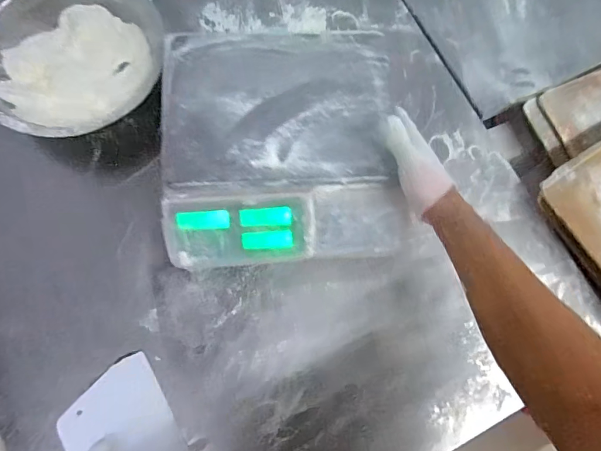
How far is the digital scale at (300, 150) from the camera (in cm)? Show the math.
Edges: (161, 161), (394, 161)
Real size ≈ 33.8 cm
Size in pixels = 394 − 161 = 233 px
Focal length ≈ 400 px
Depth = focal length × real size ÷ size in pixels = 400 × 33.8 ÷ 233 = 58.0 cm
